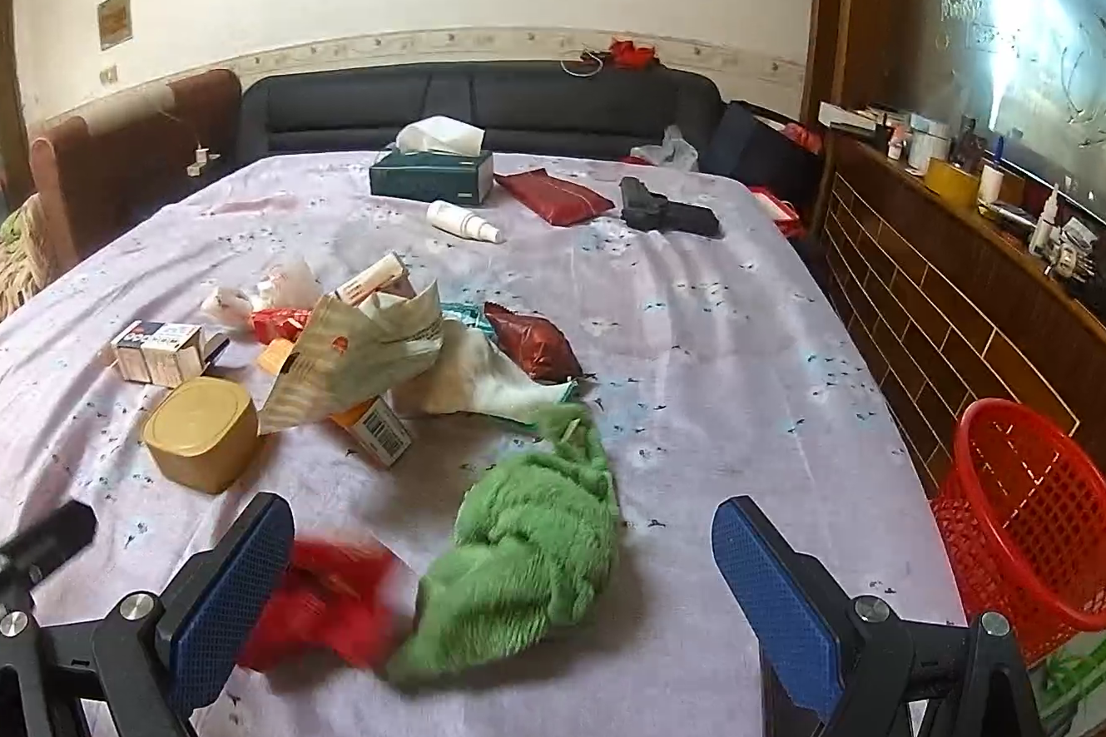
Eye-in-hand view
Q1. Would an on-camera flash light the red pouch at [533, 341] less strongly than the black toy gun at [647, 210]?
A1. no

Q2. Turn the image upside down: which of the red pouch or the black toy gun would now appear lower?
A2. the black toy gun

